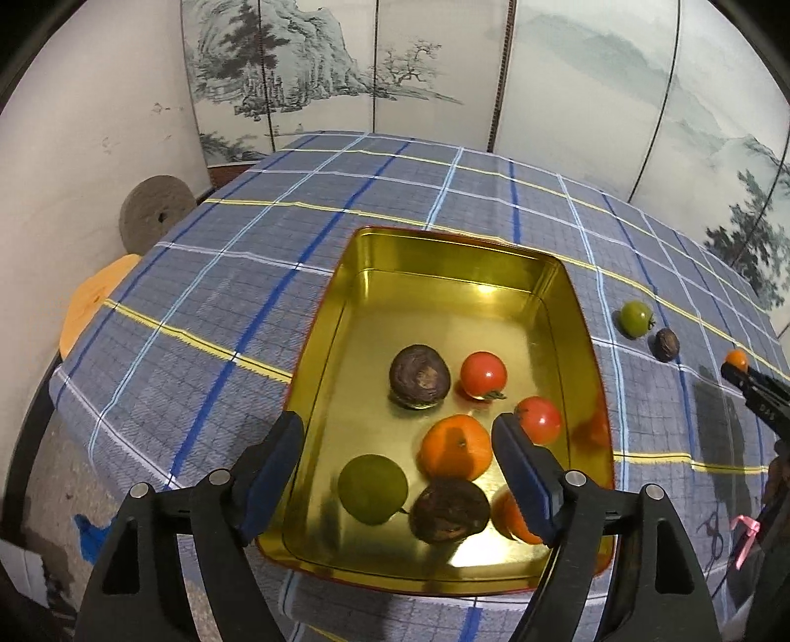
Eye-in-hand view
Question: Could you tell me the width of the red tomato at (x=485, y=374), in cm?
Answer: It measures about 3.1 cm.

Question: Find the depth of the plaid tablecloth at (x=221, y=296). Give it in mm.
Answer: Depth: 249 mm.

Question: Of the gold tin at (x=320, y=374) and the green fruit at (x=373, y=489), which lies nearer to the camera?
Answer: Should be the green fruit.

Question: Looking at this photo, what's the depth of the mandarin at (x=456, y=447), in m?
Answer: That's 0.147 m.

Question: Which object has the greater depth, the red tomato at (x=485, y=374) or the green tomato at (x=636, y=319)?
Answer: The green tomato, I'd say.

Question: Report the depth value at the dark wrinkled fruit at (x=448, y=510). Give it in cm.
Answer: The depth is 12.6 cm.

